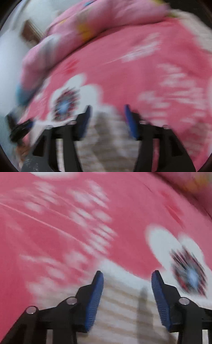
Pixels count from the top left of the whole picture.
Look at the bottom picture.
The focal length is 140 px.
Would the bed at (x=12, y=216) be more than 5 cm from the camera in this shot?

yes

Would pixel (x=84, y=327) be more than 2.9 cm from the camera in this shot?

yes

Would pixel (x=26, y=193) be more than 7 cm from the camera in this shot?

yes

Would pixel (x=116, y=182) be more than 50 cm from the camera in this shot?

no

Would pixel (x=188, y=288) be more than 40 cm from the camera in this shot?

no

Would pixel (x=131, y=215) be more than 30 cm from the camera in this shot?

no

